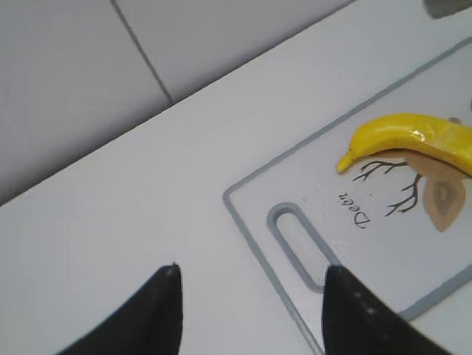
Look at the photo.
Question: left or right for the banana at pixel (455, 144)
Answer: right

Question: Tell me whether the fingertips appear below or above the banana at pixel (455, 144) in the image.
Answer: below

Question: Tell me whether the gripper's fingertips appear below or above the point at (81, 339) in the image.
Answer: above

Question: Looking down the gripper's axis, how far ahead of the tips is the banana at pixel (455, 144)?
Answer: ~29.2 centimeters

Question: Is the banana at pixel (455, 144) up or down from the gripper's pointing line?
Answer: down

